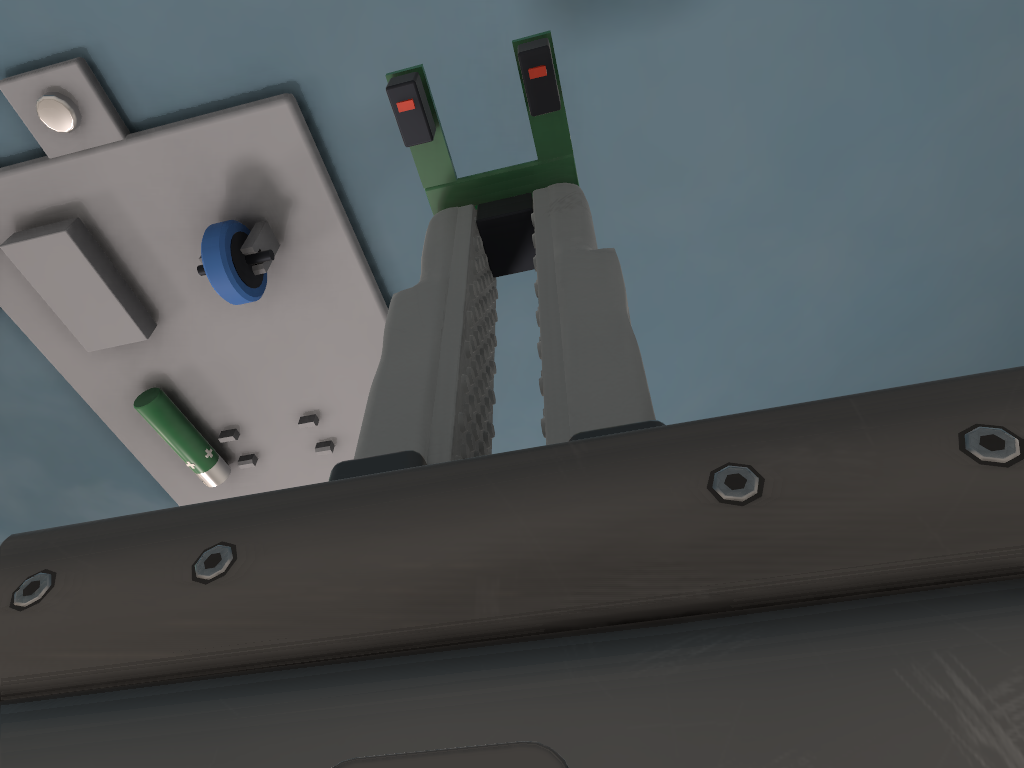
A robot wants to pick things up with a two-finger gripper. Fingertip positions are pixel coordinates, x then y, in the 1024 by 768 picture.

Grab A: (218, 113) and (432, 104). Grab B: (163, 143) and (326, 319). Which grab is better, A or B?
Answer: B

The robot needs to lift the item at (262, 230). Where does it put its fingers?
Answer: [[191, 250], [316, 236]]

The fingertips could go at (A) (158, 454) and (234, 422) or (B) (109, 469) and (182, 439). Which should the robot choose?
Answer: A

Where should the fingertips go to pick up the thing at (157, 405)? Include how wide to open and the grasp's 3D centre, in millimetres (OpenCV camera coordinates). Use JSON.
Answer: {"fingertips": [[158, 450], [226, 415]], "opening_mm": 36, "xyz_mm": [-118, 18, 252]}

